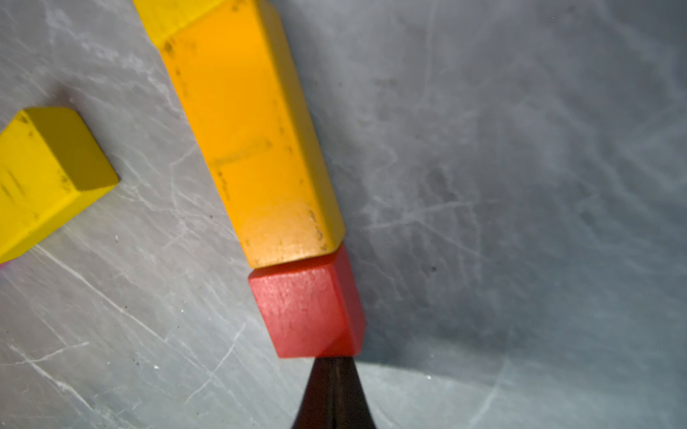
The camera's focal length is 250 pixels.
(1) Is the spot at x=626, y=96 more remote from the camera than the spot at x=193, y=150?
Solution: no
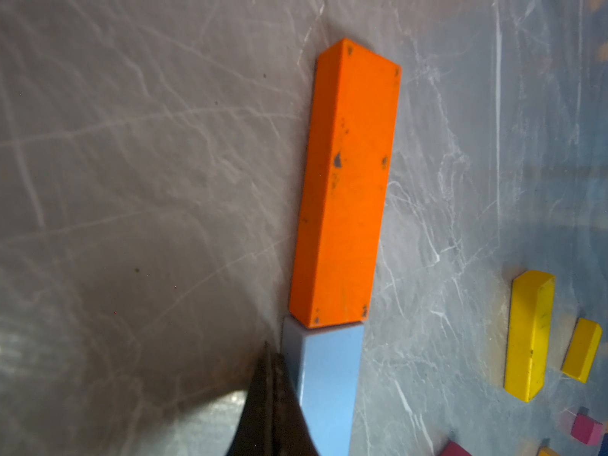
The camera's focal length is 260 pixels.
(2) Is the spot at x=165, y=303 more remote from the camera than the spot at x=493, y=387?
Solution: no
